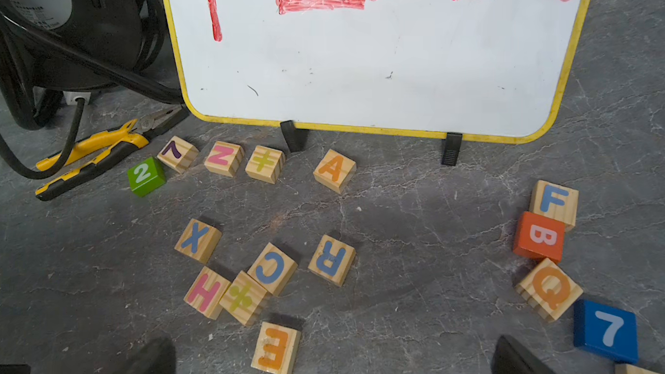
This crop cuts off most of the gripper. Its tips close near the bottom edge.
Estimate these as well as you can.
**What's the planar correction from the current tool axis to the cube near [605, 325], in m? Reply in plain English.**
To center the cube near [605, 325] on the tool axis, the gripper moves 0.18 metres to the right and 0.09 metres down.

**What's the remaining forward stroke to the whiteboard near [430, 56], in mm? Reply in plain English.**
The forward offset of the whiteboard near [430, 56] from the gripper's fingertips along the tool axis is 231 millimetres.

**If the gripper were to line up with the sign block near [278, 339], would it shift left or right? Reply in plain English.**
With the gripper as reference, the sign block near [278, 339] sits to the left.

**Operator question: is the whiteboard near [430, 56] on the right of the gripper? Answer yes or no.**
yes

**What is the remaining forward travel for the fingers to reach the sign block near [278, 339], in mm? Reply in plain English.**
Looking down the gripper's axis, the fingertips are behind the sign block near [278, 339] by 107 millimetres.

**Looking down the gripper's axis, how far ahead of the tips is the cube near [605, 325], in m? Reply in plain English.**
For the fingertips to be even with the cube near [605, 325], the arm must advance 0.09 metres.

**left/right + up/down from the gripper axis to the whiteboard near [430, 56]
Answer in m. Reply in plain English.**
In the tool frame, pointing the fingers straight at the whiteboard near [430, 56] calls for a shift of 0.08 metres to the right and 0.05 metres up.

